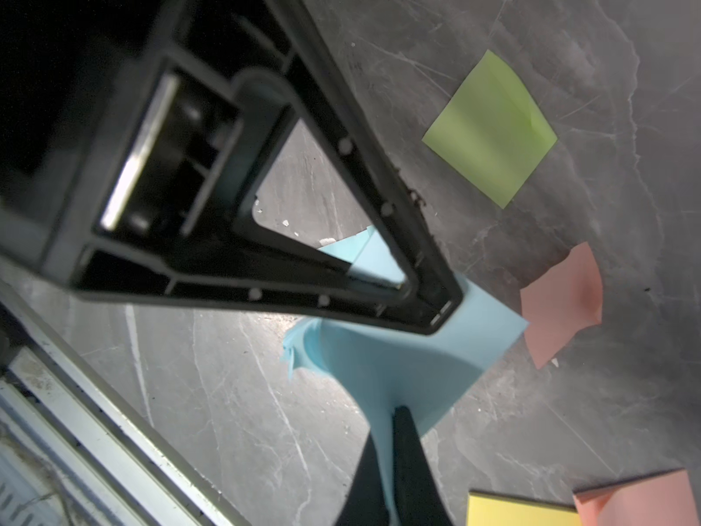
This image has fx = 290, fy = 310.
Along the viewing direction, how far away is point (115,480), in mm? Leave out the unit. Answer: 253
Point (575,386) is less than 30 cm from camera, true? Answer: yes
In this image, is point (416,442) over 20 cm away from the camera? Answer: no
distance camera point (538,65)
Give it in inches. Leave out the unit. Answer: 7
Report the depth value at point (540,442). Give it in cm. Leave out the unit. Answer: 19
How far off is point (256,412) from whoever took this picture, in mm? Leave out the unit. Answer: 232
